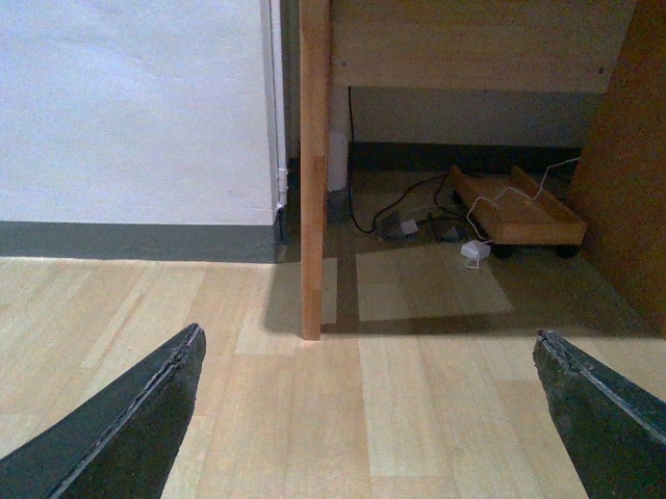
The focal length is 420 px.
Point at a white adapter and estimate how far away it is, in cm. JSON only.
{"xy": [475, 250], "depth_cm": 111.8}
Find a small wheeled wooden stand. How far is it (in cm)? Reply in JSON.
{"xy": [512, 226], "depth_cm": 108.3}
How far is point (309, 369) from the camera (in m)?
0.779
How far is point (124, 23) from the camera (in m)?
0.806
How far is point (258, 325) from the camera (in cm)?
88.0
